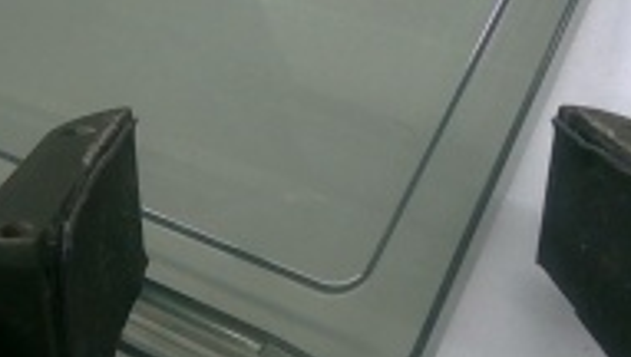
### Depth-wise, which is further back, the surface at [239, 54] or the surface at [599, 262]?
A: the surface at [239, 54] B: the surface at [599, 262]
A

### Checking: how far is the surface at [546, 100] from my camera right now?
A: 0.270 metres B: 0.134 metres C: 0.067 metres
B

### Could you estimate how far the surface at [318, 123] is from the camera?
A: 0.084 metres B: 0.145 metres
B

### depth from camera for the surface at [543, 8]
A: 0.267 metres B: 0.075 metres C: 0.142 metres
C

### Need depth of the surface at [467, 51] from the camera.
A: 0.071 metres B: 0.142 metres C: 0.287 metres
B

### Along the viewing direction, how far away is the surface at [513, 51]?
A: 0.297 metres B: 0.066 metres C: 0.140 metres D: 0.630 metres
C

